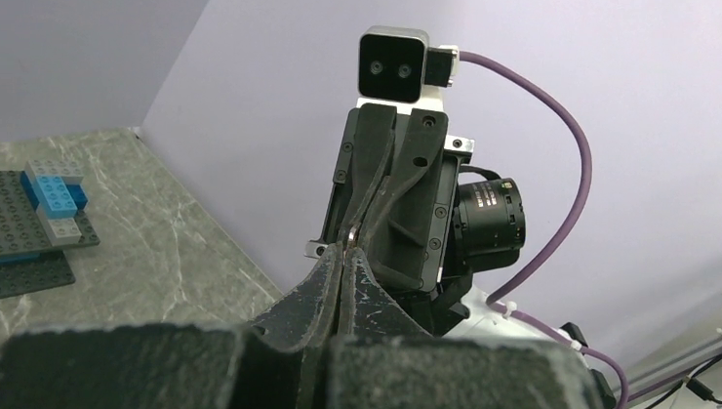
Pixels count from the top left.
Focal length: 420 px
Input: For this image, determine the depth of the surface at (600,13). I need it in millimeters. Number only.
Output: 599
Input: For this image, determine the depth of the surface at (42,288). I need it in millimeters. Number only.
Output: 574
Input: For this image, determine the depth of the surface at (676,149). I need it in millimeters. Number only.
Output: 618
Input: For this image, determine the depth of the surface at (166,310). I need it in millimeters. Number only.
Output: 675
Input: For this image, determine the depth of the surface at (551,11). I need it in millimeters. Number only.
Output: 618
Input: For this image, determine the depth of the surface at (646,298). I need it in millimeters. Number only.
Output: 688
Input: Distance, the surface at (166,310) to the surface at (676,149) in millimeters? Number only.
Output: 825
